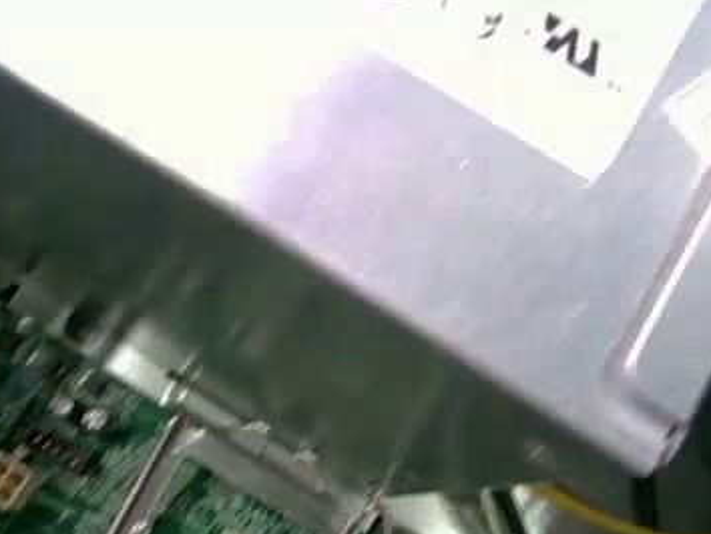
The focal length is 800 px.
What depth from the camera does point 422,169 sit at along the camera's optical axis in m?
0.067

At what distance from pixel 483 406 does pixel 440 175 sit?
2.1cm

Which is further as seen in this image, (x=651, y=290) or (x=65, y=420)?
(x=65, y=420)

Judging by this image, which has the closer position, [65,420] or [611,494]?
[65,420]

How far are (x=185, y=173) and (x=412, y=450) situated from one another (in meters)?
0.062

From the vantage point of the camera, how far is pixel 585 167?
6.9 cm

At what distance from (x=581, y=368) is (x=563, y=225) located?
0.47 inches

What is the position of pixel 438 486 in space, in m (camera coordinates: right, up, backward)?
(0.014, -0.036, -0.128)

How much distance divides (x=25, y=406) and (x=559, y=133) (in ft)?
0.536

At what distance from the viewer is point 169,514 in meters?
0.188

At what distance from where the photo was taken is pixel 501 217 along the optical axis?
0.067 meters

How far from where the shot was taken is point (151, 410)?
0.640 feet

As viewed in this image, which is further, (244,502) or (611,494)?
(611,494)

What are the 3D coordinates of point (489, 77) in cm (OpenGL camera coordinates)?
(1.1, 1.6, -7.0)

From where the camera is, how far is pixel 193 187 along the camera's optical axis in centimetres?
6.5

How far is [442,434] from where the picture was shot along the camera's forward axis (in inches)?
3.57

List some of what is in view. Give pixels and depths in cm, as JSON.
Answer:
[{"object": "silver power-supply box", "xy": [292, 109], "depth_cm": 6.7}]

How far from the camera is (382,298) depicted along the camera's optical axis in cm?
6.4
